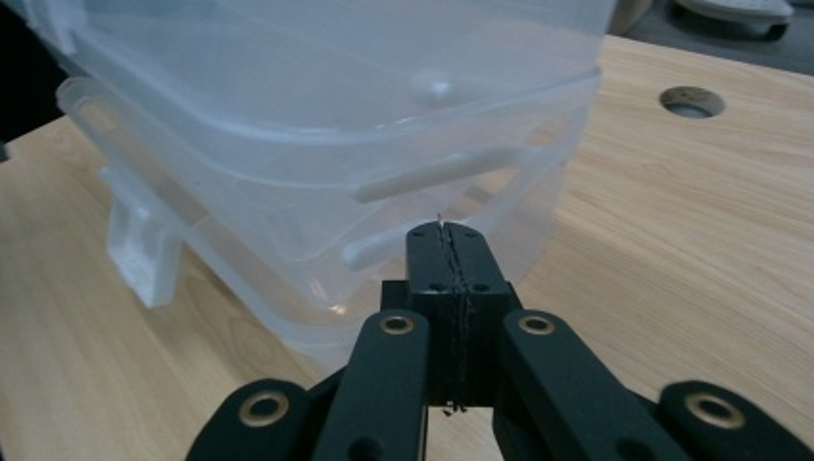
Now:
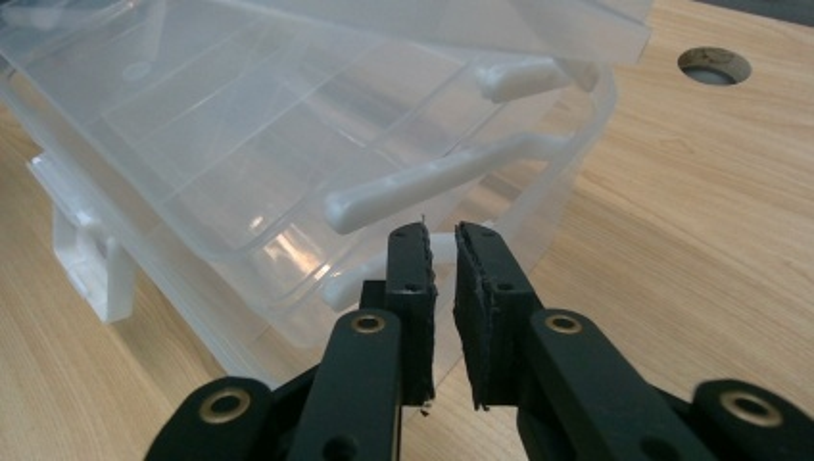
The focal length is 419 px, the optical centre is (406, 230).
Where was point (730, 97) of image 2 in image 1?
[706, 127]
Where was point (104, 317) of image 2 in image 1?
[150, 303]
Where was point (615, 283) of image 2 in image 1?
[601, 286]
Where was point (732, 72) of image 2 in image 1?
[709, 107]
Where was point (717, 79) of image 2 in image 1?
[695, 113]
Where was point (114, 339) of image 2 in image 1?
[149, 332]
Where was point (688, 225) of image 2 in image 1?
[668, 236]
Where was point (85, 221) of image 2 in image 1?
[144, 215]
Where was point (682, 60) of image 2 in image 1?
[663, 98]
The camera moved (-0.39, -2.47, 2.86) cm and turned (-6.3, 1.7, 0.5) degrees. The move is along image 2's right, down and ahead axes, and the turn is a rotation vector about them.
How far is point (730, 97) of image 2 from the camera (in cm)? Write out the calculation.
Same point in image 1: (706, 127)
Lens distortion: small
With the camera's turn undone = (706, 127) rotated by (6.3, -1.7, -0.5) degrees = (696, 77)
Parallax in x = 696 - 730 = -34 px
Pixels from centre = 696 - 406 = 290 px
Depth = (focal length * move right - pixels from centre * move ahead) / parallax = (419 * (-0.39) - 290 * 2.86) / (-34) = (-163.41 - 829.4) / (-34) = -992.81 / (-34) = 29.2 cm
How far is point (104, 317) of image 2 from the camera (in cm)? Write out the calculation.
Same point in image 1: (150, 303)
Lens distortion: small
With the camera's turn undone = (150, 303) rotated by (6.3, -1.7, -0.5) degrees = (137, 259)
Parallax in y = 259 - 317 = -58 px
Pixels from centre = 259 - 230 = 29 px
Depth = (focal length * move down - pixels from centre * move ahead) / parallax = (419 * (-2.47) - 29 * 2.86) / (-58) = (-1034.93 - 82.94) / (-58) = -1117.87 / (-58) = 19.3 cm
